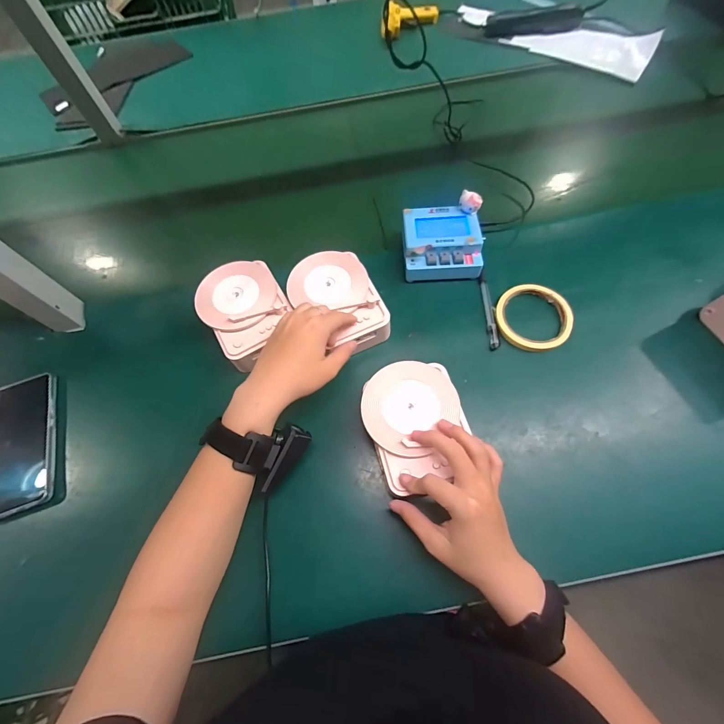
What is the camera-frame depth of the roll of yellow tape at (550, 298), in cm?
44.0
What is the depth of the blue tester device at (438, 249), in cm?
47.8
